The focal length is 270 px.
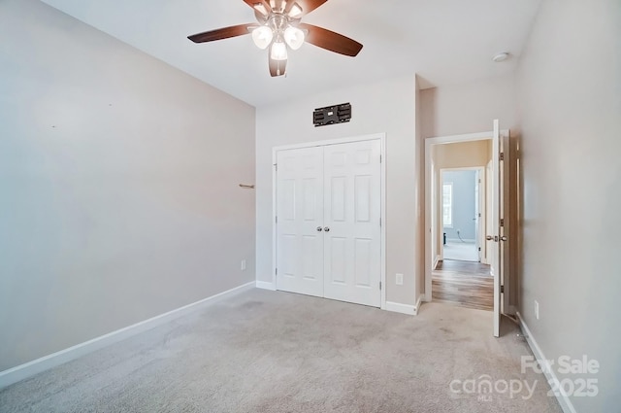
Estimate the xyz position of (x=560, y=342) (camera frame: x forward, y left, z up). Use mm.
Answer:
(1662, -1511, -822)

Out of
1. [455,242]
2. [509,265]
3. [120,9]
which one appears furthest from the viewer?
[455,242]

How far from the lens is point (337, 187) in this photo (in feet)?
11.5

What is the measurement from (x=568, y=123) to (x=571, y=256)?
0.76 metres

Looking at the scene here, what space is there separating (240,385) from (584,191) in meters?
2.28

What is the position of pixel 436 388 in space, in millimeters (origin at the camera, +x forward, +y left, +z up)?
(1783, -815, -1178)

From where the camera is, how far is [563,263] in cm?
163

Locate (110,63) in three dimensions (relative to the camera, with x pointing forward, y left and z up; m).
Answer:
(2.39, 1.74, 1.24)

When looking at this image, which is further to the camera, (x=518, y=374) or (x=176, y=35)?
(x=176, y=35)

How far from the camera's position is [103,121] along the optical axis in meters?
2.35

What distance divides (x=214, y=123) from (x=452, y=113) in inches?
115

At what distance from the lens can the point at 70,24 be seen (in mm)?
2154

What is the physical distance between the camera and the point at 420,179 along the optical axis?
344cm

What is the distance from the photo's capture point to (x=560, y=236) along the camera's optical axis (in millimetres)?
1675

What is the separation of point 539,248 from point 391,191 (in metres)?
1.44

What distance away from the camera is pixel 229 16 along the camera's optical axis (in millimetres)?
2129

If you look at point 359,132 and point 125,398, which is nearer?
point 125,398

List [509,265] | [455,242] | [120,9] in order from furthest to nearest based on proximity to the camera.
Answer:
[455,242] → [509,265] → [120,9]

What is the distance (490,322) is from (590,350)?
169 centimetres

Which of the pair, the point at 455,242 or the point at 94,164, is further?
the point at 455,242

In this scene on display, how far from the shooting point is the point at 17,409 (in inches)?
63.6

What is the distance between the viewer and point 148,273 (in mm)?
2686

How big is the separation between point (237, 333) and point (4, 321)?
1.60 metres
